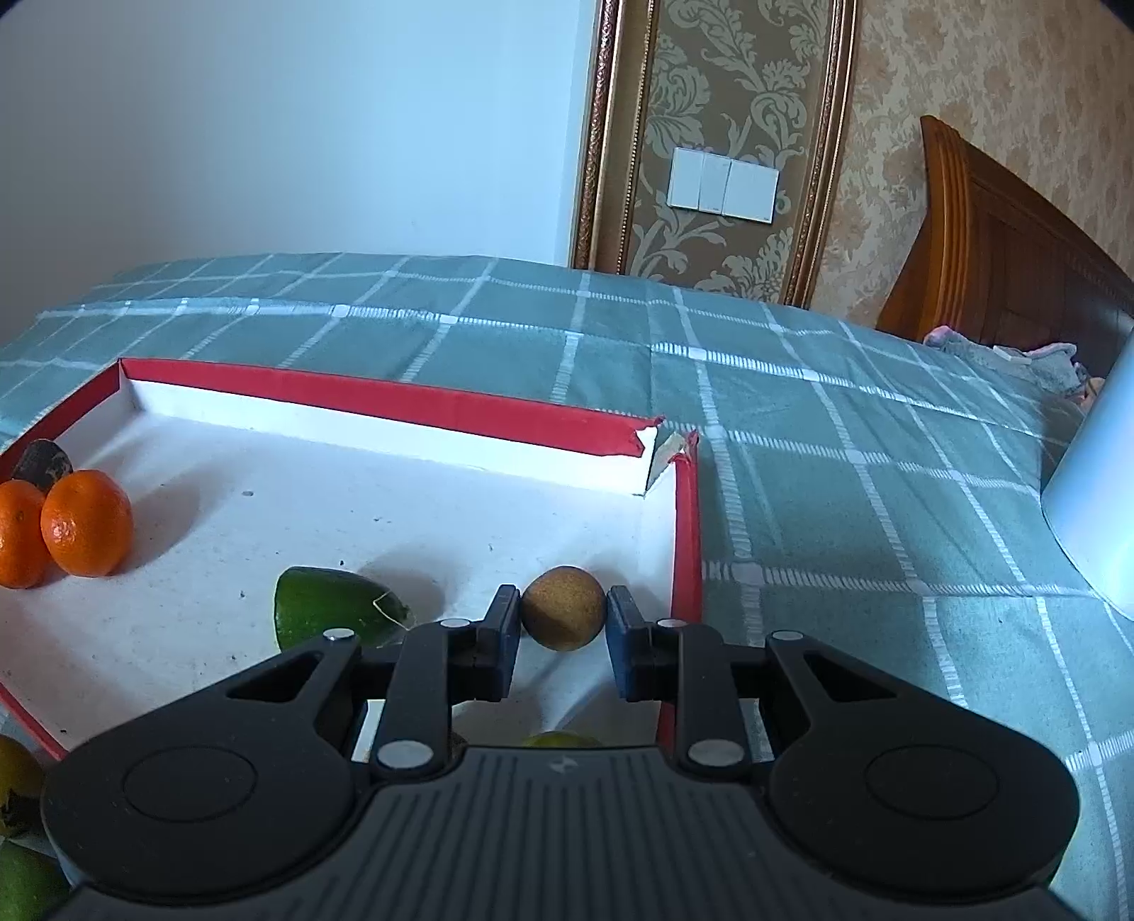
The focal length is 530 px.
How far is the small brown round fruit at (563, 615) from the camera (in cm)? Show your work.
True size ≈ 2.3 cm
Opposite edges: (563, 566), (563, 651)
Size in the image = 651 - 566 = 85 px
Distance from the camera = focal length × true size / size in the image = 530 × 2.3 / 85 = 14.3 cm
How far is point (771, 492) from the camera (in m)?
0.24
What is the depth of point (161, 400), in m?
0.24
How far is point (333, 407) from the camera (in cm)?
22.1
